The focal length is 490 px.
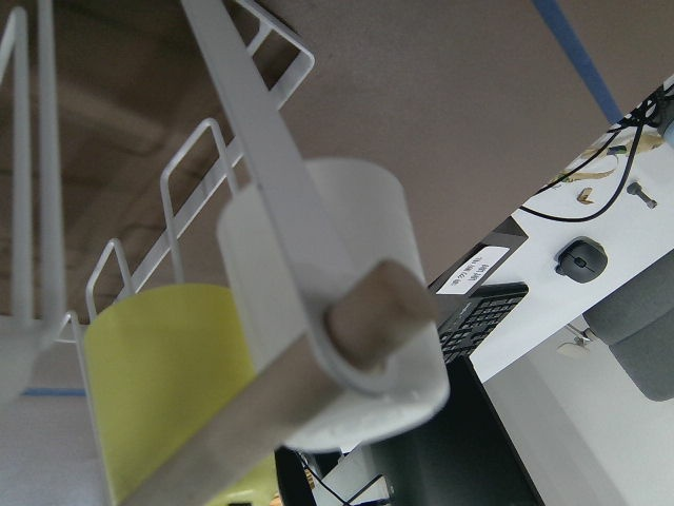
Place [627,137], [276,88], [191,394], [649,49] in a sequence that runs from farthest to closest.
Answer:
1. [627,137]
2. [649,49]
3. [276,88]
4. [191,394]

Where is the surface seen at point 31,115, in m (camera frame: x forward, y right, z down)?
(0.200, -0.127, -0.056)

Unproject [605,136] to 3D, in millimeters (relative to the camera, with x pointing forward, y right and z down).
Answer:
(556, 305, -131)

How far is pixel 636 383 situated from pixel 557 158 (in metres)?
1.761

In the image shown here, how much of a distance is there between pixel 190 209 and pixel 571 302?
845mm

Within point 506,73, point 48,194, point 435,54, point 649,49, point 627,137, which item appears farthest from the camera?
point 627,137

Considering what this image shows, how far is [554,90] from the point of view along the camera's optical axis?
1.020 ft

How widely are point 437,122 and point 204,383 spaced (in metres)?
0.207

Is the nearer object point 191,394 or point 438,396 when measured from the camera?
point 438,396

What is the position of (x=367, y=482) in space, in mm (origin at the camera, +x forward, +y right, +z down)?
(614, 36, 291)

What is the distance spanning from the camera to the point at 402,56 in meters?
0.250

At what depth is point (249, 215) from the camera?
13.6 centimetres

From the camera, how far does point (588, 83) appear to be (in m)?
0.318

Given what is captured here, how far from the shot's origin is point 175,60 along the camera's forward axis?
0.207 m

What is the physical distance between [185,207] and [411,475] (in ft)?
1.420

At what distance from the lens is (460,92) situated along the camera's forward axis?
283mm

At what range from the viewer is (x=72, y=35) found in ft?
0.609

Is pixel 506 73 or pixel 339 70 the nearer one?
pixel 339 70

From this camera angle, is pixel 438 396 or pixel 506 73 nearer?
pixel 438 396

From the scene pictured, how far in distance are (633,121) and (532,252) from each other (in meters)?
0.293

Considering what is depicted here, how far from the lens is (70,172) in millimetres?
229

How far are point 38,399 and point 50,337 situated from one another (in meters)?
0.339

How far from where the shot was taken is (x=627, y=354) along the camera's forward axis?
1.798m
